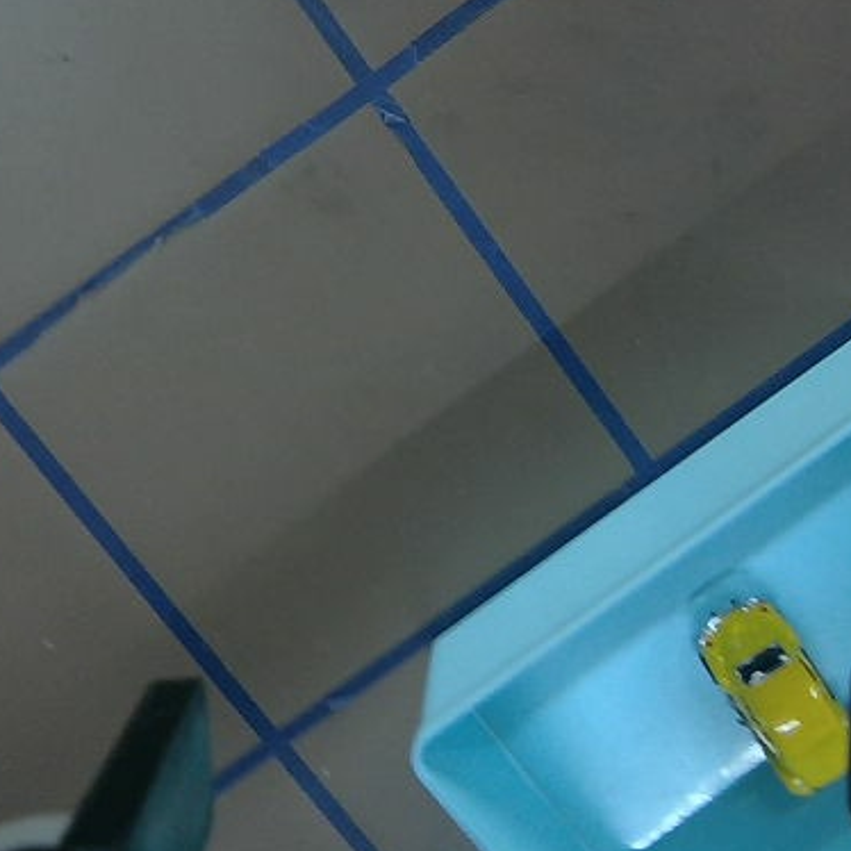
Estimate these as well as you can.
approach-axis distance from fingertips to the yellow beetle car: 34 centimeters
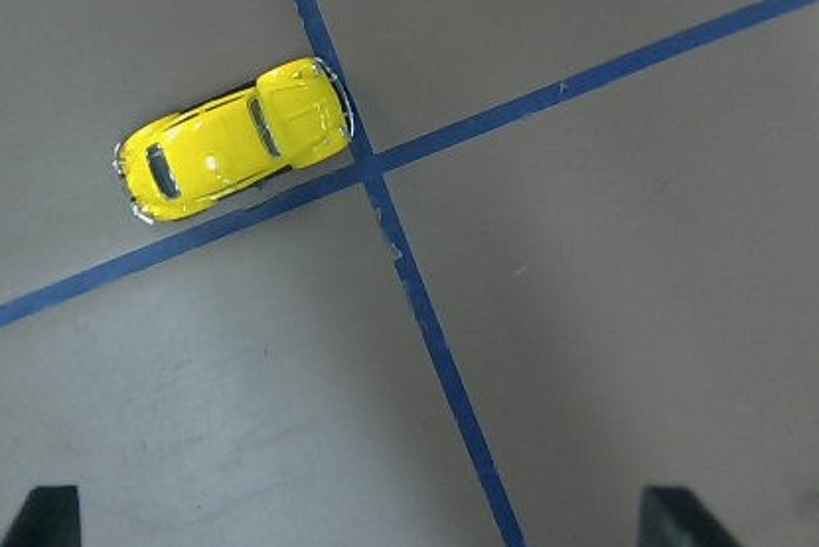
approach-axis distance from fingertips to the yellow beetle car: 26 centimeters
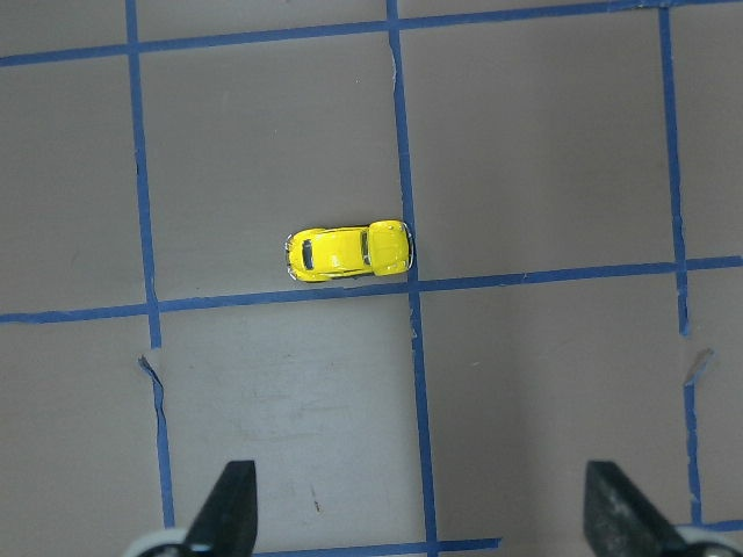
approach-axis distance from fingertips to the yellow beetle car: 30 centimeters
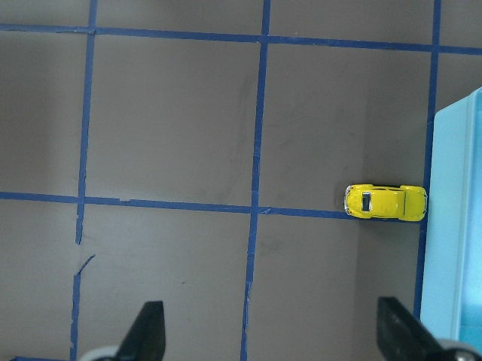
approach-axis distance from fingertips to the yellow beetle car: 30 centimeters
